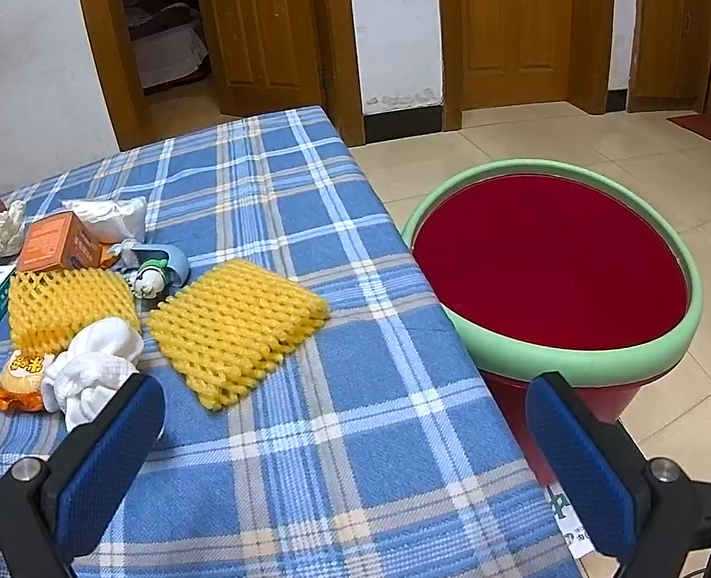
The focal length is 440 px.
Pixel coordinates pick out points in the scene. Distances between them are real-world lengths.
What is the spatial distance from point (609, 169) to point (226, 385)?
1728 mm

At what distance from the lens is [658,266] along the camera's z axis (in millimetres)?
315

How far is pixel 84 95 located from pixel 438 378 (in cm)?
171.0

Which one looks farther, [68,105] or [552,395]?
[68,105]

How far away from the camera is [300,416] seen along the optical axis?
19.7cm

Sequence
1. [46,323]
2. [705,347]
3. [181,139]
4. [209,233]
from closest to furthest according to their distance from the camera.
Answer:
[46,323] < [209,233] < [181,139] < [705,347]

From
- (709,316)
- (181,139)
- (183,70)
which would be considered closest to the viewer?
(181,139)

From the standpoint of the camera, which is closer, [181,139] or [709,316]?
[181,139]

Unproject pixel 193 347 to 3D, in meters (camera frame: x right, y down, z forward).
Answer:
(-0.082, 0.031, 0.212)

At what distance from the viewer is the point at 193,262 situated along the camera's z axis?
0.962ft

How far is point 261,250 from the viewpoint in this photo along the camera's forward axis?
29.7cm

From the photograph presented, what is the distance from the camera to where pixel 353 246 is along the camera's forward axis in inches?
11.40

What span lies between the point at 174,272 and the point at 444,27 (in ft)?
5.50

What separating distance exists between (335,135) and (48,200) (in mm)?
340

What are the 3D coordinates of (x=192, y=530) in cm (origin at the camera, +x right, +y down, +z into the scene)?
(-6.7, 10.2, 15.6)

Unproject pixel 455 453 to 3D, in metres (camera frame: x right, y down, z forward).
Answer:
(0.043, 0.071, 0.176)

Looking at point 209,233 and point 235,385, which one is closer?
point 235,385

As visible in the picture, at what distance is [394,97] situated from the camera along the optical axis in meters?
1.66

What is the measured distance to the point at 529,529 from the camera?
146mm

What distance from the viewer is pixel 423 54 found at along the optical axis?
61.58 inches

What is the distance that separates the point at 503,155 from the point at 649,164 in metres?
0.66

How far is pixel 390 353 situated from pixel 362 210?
13.4 cm

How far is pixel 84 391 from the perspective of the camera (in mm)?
168
